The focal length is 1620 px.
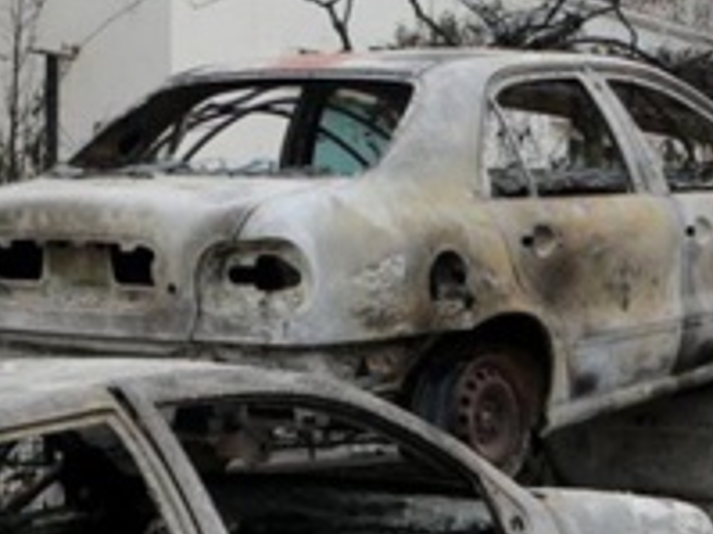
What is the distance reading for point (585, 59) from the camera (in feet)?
21.3

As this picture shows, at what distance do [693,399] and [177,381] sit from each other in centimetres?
377

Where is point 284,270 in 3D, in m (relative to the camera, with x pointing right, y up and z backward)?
(-0.22, -0.01, -4.95)

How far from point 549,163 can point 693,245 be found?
0.67 metres

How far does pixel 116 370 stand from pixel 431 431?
3.22ft

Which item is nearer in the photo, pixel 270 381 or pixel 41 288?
pixel 270 381

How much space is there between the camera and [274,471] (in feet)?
15.9

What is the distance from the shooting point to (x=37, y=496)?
14.7 feet

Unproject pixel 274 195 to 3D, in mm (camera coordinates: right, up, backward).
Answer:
(-258, 225, -5054)

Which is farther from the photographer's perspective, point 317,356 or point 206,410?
point 317,356

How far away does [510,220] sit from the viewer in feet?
18.1

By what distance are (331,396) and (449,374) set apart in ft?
4.24

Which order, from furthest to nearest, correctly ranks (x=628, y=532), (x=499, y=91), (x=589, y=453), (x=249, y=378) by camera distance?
1. (x=589, y=453)
2. (x=499, y=91)
3. (x=628, y=532)
4. (x=249, y=378)

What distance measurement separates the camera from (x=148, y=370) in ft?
12.4

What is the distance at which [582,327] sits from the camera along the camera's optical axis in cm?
572

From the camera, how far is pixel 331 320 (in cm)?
489

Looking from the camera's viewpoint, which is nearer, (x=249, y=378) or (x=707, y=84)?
(x=249, y=378)

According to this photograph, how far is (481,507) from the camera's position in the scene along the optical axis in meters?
4.48

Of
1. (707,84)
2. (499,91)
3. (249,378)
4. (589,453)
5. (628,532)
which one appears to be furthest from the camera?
(707,84)

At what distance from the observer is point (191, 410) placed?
12.9 ft

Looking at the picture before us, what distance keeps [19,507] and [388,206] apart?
59.4 inches

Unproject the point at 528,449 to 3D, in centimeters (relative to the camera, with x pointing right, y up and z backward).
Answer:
(60, -63, -562)

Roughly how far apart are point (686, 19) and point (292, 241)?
1873 cm
